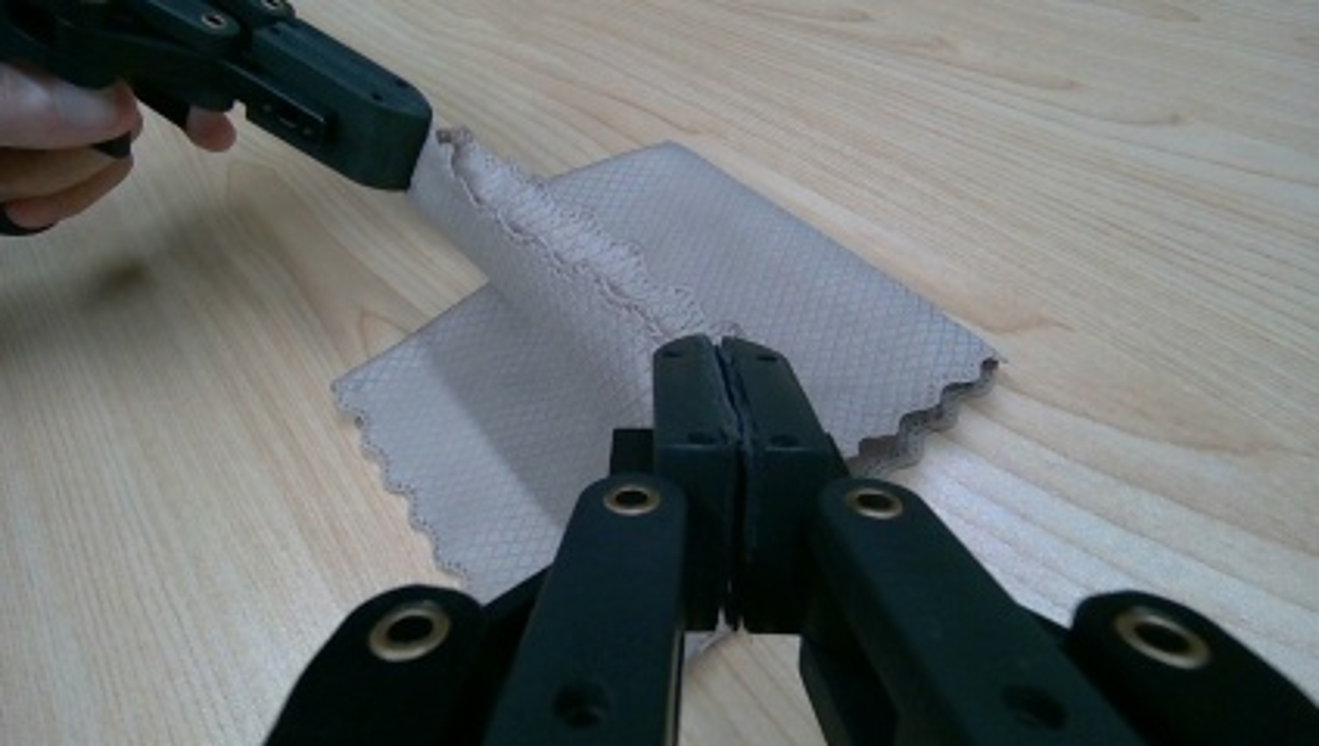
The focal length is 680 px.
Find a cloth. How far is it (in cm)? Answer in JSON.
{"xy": [657, 228], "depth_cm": 20.0}
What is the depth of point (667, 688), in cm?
4.8
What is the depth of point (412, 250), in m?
0.23
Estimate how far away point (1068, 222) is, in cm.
19.0
